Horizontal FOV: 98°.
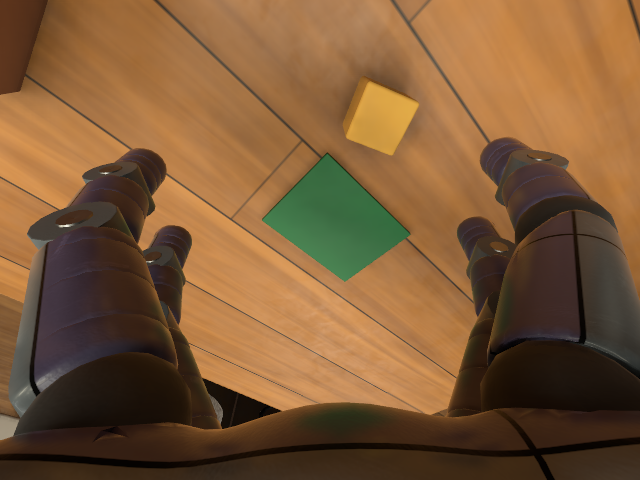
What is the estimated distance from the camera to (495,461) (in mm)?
29

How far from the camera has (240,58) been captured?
0.864 feet

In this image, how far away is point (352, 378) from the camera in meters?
0.589

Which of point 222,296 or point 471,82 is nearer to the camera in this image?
point 471,82

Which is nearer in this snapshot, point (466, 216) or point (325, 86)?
point (325, 86)

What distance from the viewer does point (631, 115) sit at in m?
0.292

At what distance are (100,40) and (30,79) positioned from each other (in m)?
0.088

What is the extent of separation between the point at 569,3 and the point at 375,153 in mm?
199

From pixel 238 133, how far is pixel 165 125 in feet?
0.251

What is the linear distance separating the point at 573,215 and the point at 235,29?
29.1 centimetres

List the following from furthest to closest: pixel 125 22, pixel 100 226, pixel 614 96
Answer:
pixel 614 96
pixel 125 22
pixel 100 226

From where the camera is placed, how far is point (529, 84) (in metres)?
0.276

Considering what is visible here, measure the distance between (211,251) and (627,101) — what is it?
503mm

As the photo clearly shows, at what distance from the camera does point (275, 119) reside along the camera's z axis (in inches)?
11.59

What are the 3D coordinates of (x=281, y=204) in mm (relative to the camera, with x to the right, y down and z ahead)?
(-47, -44, 345)

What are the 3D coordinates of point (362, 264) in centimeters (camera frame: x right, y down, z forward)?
(6.1, 3.5, 40.1)

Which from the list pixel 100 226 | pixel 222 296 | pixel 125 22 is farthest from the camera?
pixel 222 296

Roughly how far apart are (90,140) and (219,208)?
0.150 metres

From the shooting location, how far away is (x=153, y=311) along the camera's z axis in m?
0.058

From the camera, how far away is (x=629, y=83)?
275mm

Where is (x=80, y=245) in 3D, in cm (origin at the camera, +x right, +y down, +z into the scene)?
(-5.7, 0.1, 6.6)

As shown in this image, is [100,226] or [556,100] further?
[556,100]

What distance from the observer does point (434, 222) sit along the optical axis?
0.367 metres
